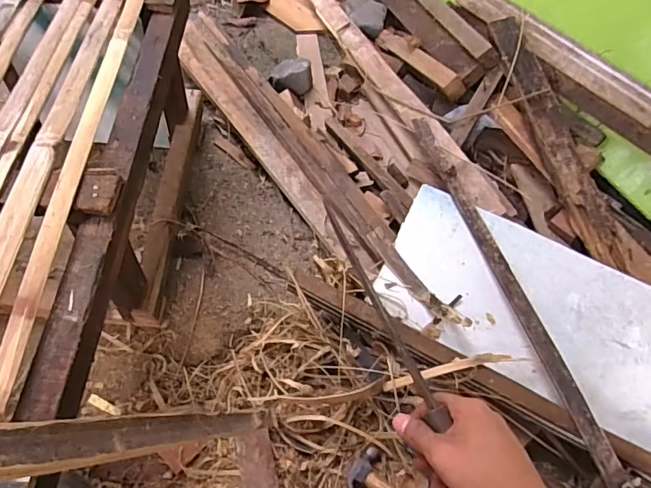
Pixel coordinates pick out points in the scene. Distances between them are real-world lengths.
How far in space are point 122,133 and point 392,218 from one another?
564 millimetres

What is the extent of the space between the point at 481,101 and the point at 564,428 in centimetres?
68.5

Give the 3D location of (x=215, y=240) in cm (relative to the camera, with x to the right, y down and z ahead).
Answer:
(-23.0, -0.6, 98.1)

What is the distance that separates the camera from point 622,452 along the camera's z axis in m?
0.759

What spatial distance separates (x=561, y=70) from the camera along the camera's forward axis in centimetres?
106.1

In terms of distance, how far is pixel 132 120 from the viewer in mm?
682

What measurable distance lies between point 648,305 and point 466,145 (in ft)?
1.510

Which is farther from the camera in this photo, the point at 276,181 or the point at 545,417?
the point at 276,181

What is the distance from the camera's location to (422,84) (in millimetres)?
1167

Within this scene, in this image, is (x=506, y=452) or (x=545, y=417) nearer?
(x=506, y=452)

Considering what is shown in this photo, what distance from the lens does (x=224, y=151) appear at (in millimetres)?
1103

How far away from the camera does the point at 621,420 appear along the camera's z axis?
827 mm

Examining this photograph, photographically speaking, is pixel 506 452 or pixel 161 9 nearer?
pixel 506 452

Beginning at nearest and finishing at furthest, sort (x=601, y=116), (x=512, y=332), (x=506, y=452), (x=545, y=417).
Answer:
(x=506, y=452)
(x=545, y=417)
(x=512, y=332)
(x=601, y=116)

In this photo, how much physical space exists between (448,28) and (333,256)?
2.025 ft

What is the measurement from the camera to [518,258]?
93.2 cm

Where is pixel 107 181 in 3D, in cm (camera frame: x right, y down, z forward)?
(-28.1, -8.1, 59.9)

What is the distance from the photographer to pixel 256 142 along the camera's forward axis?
3.545 feet

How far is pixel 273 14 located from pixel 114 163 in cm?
94.0

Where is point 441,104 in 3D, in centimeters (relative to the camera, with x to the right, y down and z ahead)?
(26.0, -31.6, 111.8)

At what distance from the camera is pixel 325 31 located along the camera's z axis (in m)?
1.342

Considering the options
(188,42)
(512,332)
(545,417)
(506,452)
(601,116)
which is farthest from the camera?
(188,42)

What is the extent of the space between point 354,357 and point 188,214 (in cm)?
46.0
